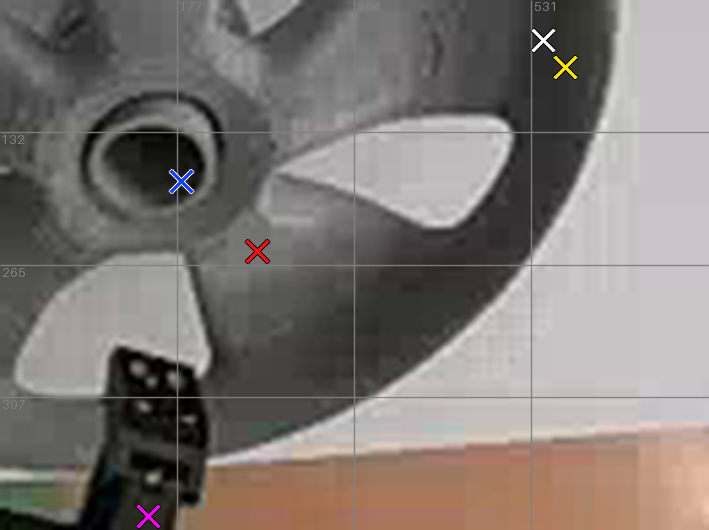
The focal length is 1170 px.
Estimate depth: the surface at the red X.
Close to 40.3 centimetres.

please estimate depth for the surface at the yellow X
36.6 centimetres or so.

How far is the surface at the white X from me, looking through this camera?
The depth is 36.5 centimetres.

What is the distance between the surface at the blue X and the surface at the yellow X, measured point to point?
It comes to 12.1 centimetres.

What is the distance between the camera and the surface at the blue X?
33.8 centimetres, roughly.

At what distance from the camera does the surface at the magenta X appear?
Roughly 31.2 centimetres from the viewpoint.

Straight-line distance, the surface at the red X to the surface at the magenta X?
I get 11.8 centimetres.

